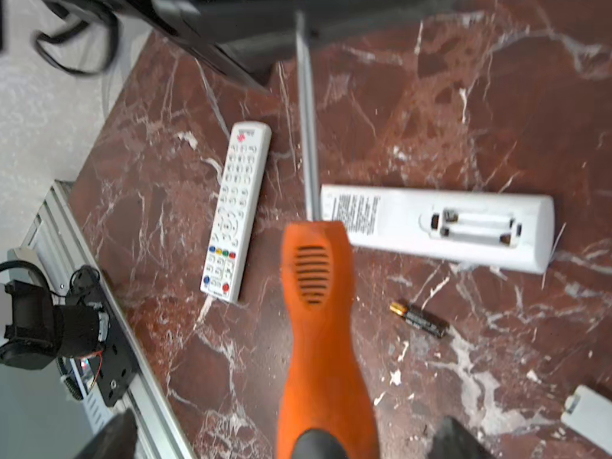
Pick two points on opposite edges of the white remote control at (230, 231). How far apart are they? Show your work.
True size ~ 18.3 cm
Endpoints: (217, 297), (253, 122)
Size in pixels = sqrt((253 - 217)**2 + (297 - 122)**2) = 179 px
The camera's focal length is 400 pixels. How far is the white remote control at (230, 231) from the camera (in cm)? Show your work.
Depth = focal length * true size / size in pixels = 400 * 18.3 / 179 = 40.9 cm
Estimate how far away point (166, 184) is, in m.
0.548
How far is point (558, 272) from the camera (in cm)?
27.2
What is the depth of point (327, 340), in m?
0.112
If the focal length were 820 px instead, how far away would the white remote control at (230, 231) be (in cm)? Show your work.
Depth = focal length * true size / size in pixels = 820 * 18.3 / 179 = 83.8 cm
